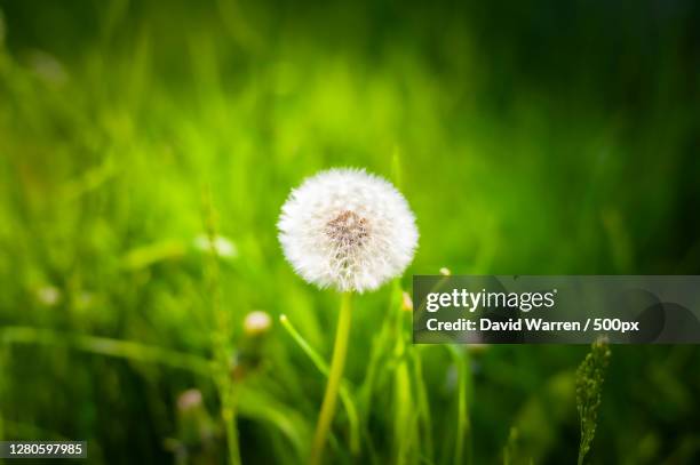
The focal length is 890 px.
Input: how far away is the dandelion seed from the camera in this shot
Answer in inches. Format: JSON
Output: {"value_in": 11.4}
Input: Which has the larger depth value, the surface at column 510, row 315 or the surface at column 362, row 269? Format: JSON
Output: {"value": "surface at column 510, row 315"}
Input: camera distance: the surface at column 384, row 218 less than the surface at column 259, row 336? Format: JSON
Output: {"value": true}
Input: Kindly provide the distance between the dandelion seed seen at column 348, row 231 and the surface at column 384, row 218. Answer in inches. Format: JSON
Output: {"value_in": 0.5}
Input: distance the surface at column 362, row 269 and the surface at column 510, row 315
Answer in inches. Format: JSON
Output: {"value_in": 4.5}
